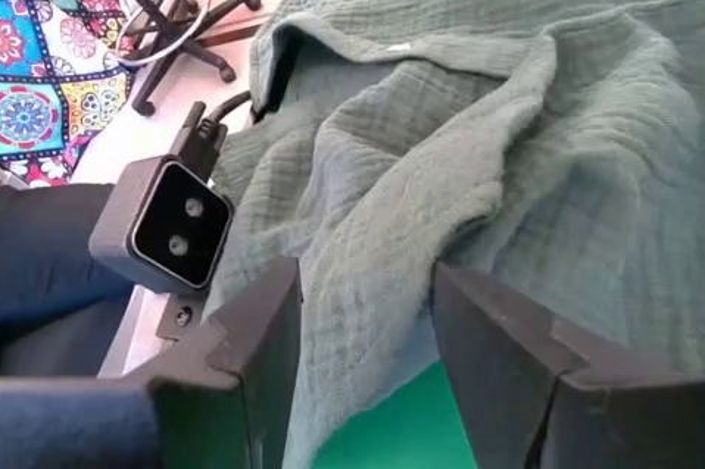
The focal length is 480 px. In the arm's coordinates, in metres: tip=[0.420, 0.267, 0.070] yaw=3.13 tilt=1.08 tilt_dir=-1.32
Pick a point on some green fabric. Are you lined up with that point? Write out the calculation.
Green fabric: at (405, 434)
Spot straight below the gripper: (380, 306)
Offset right in the picture ≈ -0.013 m (measured in the arm's xy plane; from this camera angle, the point appears right of the landing spot)
Offset up in the picture ≈ -0.017 m
Picture right, in the arm's axes = (cos(yaw), sin(yaw)) = (cos(3.13), sin(3.13)) = (-1.000, 0.012)
Picture up, in the arm's axes = (-sin(yaw), cos(yaw)) = (-0.012, -1.000)
Move = offset right × picture right + offset up × picture up = -0.013 × (-1.000, 0.012) + (-0.017) × (-0.012, -1.000) = (0.013, 0.017) m
Goal = tip + move = (0.420, 0.267) + (0.013, 0.017) = (0.433, 0.284) m
Distance to move = √(0.013² + 0.017²) = 0.021 m
Lined up (within 0.02 m)? 0.021 ≥ 0.02, so no
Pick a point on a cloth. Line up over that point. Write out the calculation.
Cloth: at (618, 41)
Spot straight below the gripper: (380, 306)
Offset right in the picture ≈ 0.087 m
Offset up in the picture ≈ 0.096 m
Picture right, in the arm's axes = (cos(yaw), sin(yaw)) = (cos(3.13), sin(3.13)) = (-1.000, 0.012)
Picture up, in the arm's axes = (-sin(yaw), cos(yaw)) = (-0.012, -1.000)
Move = offset right × picture right + offset up × picture up = 0.087 × (-1.000, 0.012) + 0.096 × (-0.012, -1.000) = (-0.088, -0.095) m
Goal = tip + move = (0.420, 0.267) + (-0.088, -0.095) = (0.332, 0.172) m
Distance to move = √((-0.088)² + (-0.095)²) = 0.129 m
Lined up before the move (within 0.02 m)? 0.129 ≥ 0.02, so no
